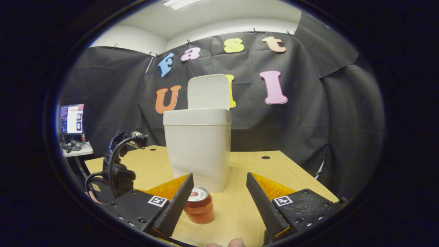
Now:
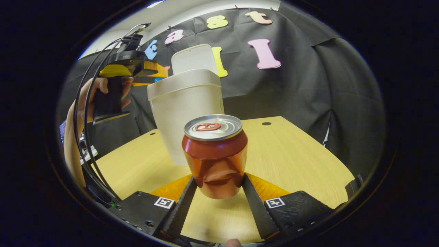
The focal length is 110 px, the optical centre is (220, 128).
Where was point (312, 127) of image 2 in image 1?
[308, 162]
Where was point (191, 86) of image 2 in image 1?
[208, 124]
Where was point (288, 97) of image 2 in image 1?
[289, 133]
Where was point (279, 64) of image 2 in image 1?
[285, 100]
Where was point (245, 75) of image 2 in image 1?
[252, 109]
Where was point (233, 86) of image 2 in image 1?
[239, 119]
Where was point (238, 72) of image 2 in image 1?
[246, 105]
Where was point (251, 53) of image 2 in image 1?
[261, 86]
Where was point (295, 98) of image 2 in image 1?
[295, 134]
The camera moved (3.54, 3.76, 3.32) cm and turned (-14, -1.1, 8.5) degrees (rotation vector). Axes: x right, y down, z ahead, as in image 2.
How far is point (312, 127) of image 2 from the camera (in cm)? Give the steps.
In image 1: (308, 162)
Lens distortion: too large to triangulate
Estimated depth ≈ 57.8 cm
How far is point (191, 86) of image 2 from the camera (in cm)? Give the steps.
In image 1: (208, 124)
Lens distortion: too large to triangulate
Estimated depth ≈ 23.4 cm
